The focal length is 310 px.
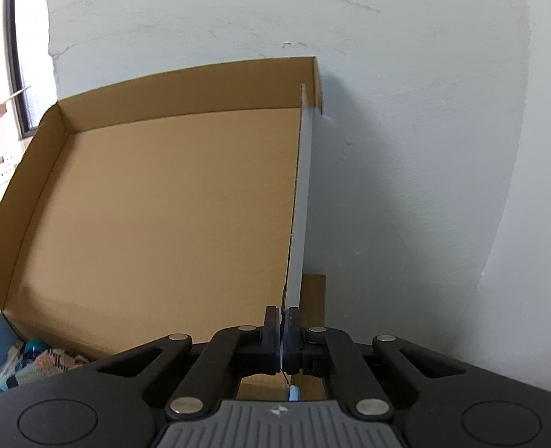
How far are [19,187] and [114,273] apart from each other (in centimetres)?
18.5

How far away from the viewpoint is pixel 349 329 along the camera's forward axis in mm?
439

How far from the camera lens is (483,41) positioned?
0.718ft

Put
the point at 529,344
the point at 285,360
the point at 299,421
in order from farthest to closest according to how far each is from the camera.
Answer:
the point at 529,344 > the point at 285,360 > the point at 299,421

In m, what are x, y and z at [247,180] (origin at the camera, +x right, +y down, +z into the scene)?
(-0.024, -0.037, 0.268)

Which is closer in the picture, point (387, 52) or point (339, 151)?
point (387, 52)

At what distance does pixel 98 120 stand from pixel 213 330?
0.295 m

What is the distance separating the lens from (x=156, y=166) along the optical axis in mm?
294

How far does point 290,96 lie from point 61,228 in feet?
0.896

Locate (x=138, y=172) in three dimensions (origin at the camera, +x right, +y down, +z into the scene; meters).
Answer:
(-0.138, -0.053, 0.295)

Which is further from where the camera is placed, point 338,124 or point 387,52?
point 338,124

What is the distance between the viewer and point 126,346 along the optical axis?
0.701 ft

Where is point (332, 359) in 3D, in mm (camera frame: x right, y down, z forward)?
(15, 36, 77)

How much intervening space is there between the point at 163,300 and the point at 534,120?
1.255ft

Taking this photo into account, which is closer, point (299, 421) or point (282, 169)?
point (299, 421)

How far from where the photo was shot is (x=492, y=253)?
328 millimetres

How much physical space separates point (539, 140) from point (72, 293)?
1.547 ft

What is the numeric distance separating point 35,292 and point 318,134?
1.107 ft

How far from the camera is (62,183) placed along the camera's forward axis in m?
0.312

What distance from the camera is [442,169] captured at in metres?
0.298

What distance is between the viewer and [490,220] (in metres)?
0.311

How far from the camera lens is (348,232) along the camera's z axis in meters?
0.361

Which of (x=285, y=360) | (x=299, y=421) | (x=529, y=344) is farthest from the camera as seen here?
(x=529, y=344)
